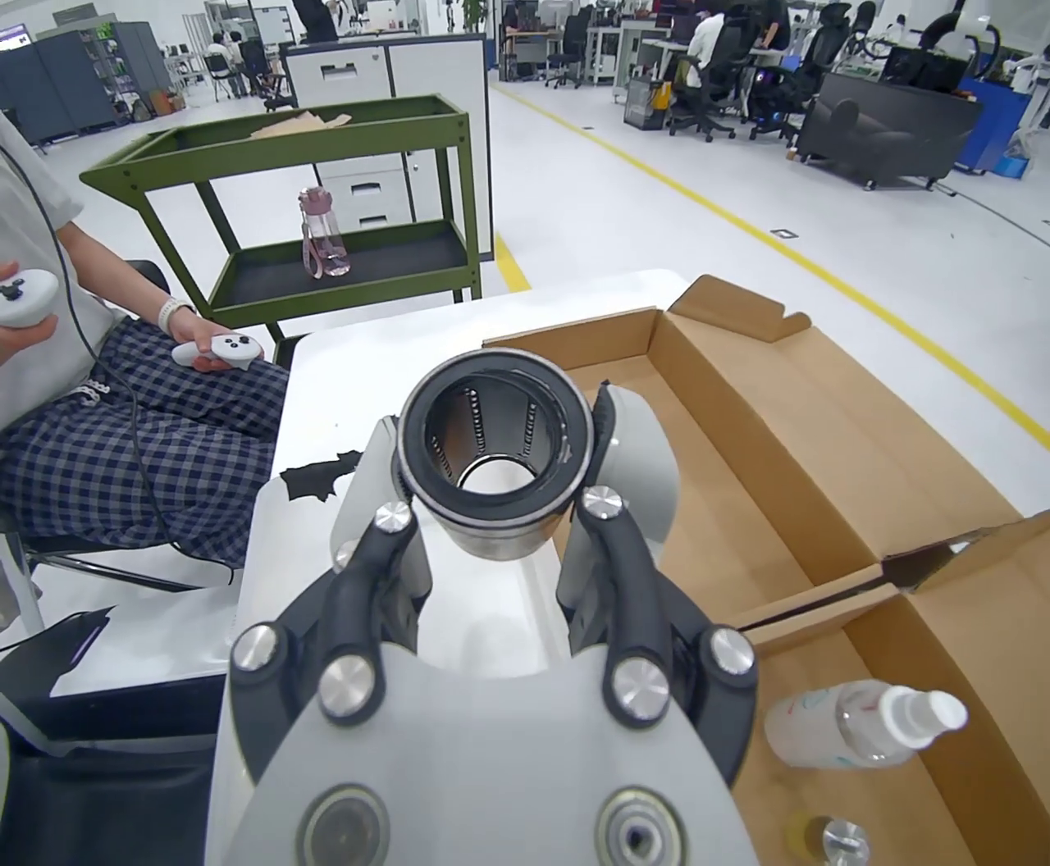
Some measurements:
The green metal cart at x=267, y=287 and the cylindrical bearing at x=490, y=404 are 113.1 cm apart.
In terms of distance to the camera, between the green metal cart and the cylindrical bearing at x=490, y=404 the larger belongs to the green metal cart.
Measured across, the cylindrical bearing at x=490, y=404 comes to 5.2 cm.
